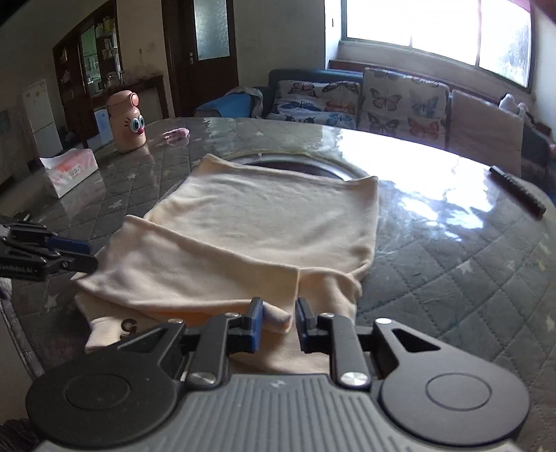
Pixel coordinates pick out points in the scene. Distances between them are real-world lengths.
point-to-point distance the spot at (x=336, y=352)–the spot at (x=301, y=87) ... 1.94 m
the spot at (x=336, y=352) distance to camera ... 0.07 m
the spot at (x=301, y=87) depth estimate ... 1.63 m
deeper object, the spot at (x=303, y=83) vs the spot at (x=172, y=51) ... the spot at (x=172, y=51)
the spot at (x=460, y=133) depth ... 1.30 m
